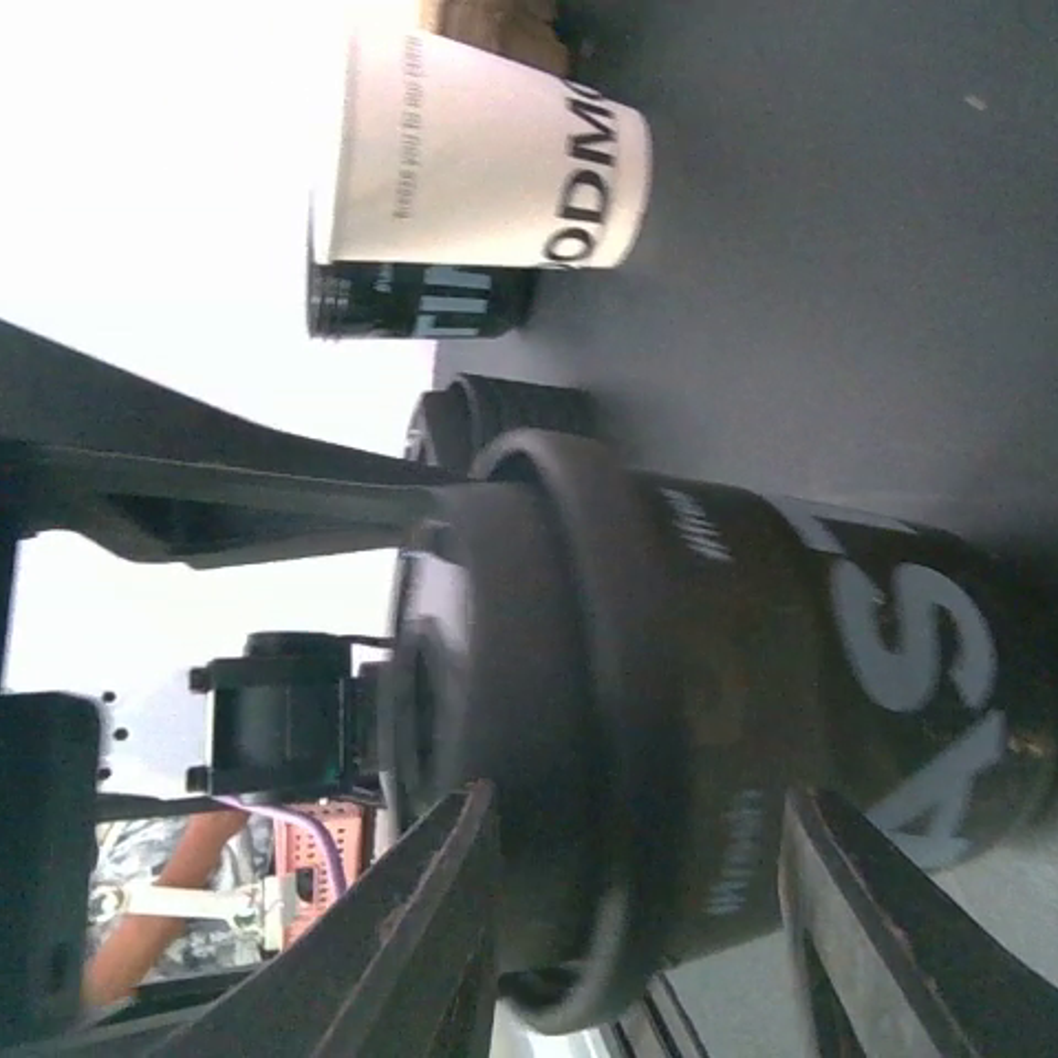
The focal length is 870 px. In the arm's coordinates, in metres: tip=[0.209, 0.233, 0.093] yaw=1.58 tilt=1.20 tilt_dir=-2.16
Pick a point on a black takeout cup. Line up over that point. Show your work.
Black takeout cup: pixel (891, 664)
Going straight down, the gripper lands at: (709, 824)
Gap right in the picture ≈ -0.012 m (measured in the arm's xy plane; from this camera angle, the point appears right of the landing spot)
Gap up in the picture ≈ 0.017 m
Picture right, in the arm's axes = (cos(yaw), sin(yaw)) = (cos(1.58), sin(1.58)) = (-0.009, 1.000)
Picture up, in the arm's axes = (-sin(yaw), cos(yaw)) = (-1.000, -0.009)
Move = gap right × picture right + gap up × picture up = -0.012 × (-0.009, 1.000) + 0.017 × (-1.000, -0.009) = (-0.017, -0.012) m
New position = tip + move = (0.209, 0.233) + (-0.017, -0.012) = (0.192, 0.221) m
Distance to move = √((-0.017)² + (-0.012)²) = 0.021 m
Already lined up (within 0.02 m)? 0.021 ≥ 0.02, so no
